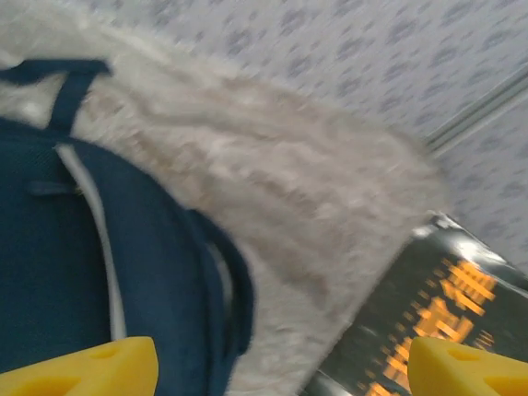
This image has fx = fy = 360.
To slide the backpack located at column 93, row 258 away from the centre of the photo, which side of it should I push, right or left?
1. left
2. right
2. right
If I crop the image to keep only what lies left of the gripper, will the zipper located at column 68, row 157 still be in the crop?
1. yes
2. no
1. yes
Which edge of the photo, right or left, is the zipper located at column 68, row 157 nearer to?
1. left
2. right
1. left
